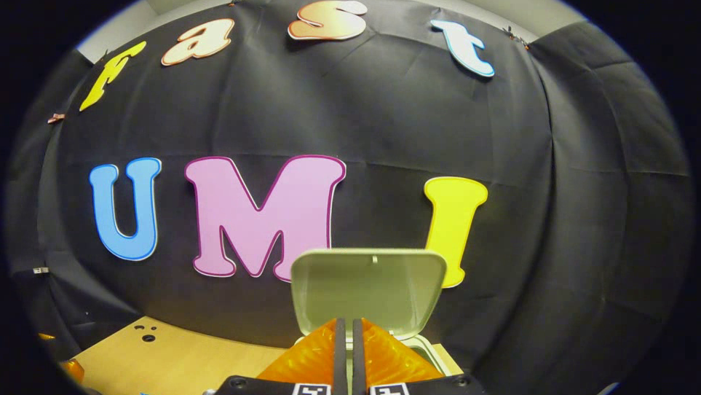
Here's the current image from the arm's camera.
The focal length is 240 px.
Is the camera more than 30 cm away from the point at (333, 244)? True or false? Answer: True
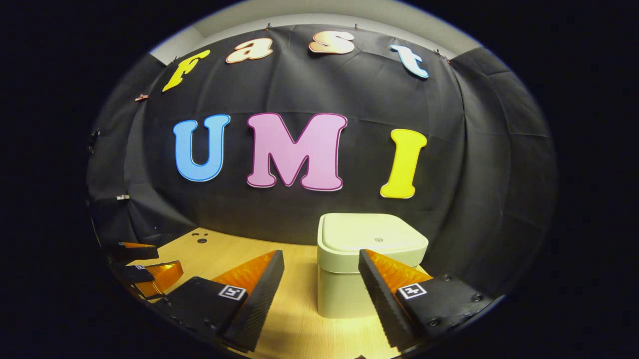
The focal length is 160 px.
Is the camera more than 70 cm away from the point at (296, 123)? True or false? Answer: False
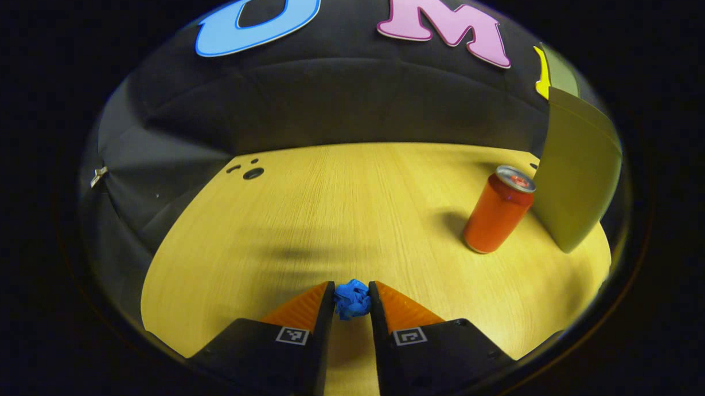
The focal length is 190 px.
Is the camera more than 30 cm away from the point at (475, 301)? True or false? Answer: False
